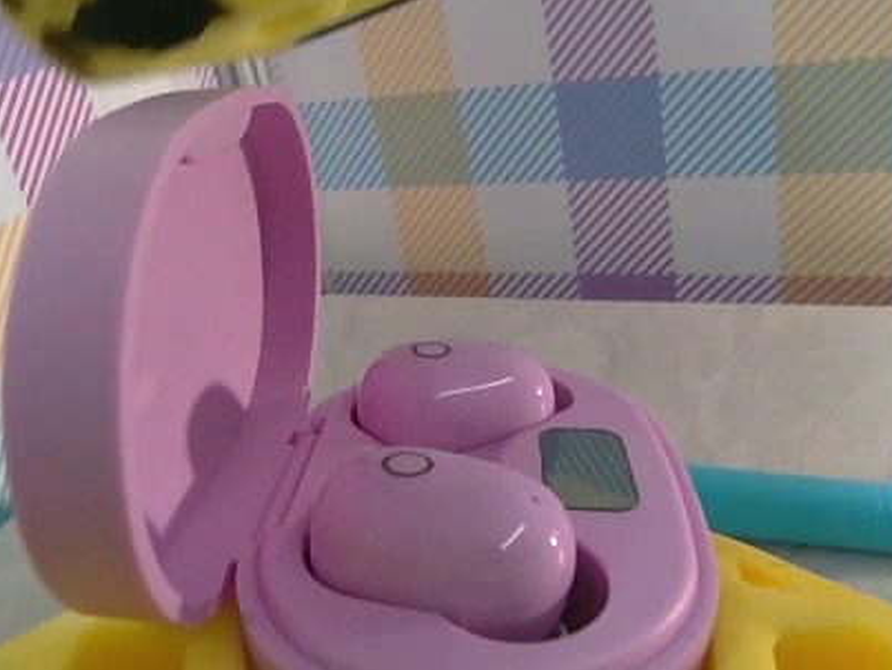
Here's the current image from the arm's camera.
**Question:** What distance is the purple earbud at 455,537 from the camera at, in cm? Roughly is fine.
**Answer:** About 6 centimeters.

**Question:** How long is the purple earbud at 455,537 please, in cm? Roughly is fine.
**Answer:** About 2 centimeters.

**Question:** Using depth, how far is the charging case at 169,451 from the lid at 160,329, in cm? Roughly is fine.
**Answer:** About 1 centimeter.

